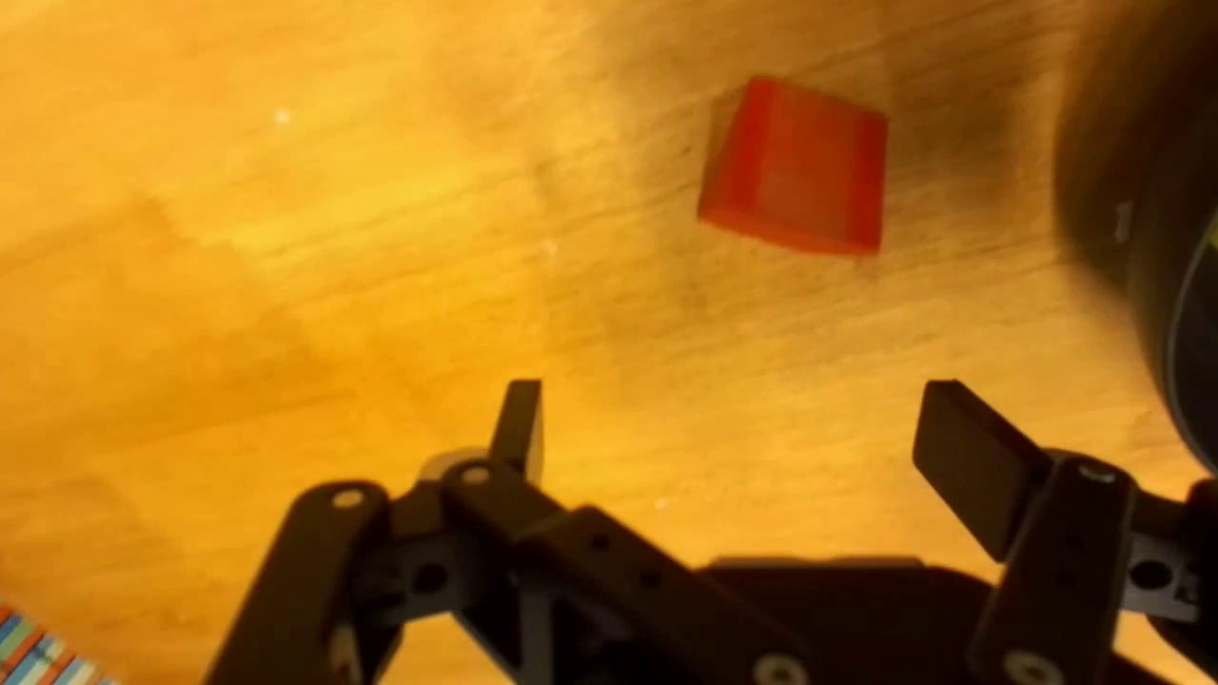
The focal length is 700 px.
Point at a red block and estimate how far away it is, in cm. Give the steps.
Pixel: (793, 191)
Opposite edges: (724, 146), (883, 194)
Apparent size = sqrt((883 - 724)^2 + (194 - 146)^2) = 166 px
Real size ≈ 4.3 cm
Depth = focal length * real size / apparent size = 700 * 4.3 / 166 = 18.1 cm
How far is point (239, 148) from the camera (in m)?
0.22
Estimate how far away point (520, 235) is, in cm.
22.6
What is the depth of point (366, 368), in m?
0.27
